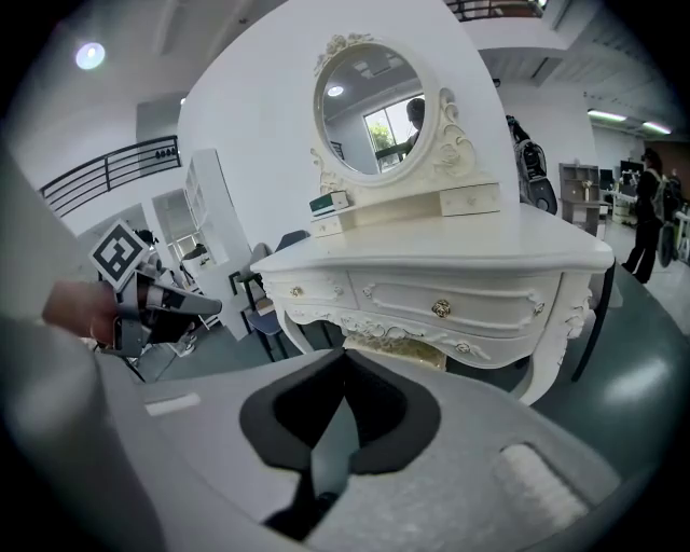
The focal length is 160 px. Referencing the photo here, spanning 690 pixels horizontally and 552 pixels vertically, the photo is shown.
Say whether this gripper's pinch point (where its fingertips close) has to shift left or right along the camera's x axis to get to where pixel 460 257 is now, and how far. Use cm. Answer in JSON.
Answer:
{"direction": "right", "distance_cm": 16.4}

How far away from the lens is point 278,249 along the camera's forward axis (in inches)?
44.17

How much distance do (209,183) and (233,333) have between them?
1.482 m

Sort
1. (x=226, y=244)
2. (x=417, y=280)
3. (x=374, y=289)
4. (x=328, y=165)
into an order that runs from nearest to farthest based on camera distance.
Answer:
(x=417, y=280) < (x=374, y=289) < (x=328, y=165) < (x=226, y=244)

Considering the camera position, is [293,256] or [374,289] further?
[293,256]

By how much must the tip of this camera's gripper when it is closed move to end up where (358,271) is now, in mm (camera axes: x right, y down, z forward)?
(35, -53, 220)

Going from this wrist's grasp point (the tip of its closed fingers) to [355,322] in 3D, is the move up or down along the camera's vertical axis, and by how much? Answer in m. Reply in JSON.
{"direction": "down", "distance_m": 0.084}

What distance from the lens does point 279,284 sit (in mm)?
511

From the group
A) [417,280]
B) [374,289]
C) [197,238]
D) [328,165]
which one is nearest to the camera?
[417,280]

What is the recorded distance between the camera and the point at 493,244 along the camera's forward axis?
0.621 feet

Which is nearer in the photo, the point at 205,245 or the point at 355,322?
the point at 355,322

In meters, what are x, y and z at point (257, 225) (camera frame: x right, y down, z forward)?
(-0.739, -0.383, 1.259)

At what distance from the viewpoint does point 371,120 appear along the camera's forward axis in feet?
1.593

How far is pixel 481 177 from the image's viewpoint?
381mm

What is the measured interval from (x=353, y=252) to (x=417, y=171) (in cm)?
40.6

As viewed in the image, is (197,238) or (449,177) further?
(197,238)

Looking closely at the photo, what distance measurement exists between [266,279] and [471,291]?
59.6 cm

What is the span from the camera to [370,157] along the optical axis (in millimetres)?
562

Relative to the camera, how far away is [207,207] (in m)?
1.193

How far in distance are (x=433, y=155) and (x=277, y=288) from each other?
689 millimetres

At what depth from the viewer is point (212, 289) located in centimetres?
125.4

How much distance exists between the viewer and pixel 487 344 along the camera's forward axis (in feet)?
0.692

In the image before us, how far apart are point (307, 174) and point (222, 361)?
1705 millimetres

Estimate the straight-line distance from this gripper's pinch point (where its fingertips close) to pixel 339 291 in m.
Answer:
0.291

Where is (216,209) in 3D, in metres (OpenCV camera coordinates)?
(-1.214, -0.581, 1.256)

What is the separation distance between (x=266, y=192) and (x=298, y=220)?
34.6 cm

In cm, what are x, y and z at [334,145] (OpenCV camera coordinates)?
(-4.2, -54.5, 60.2)
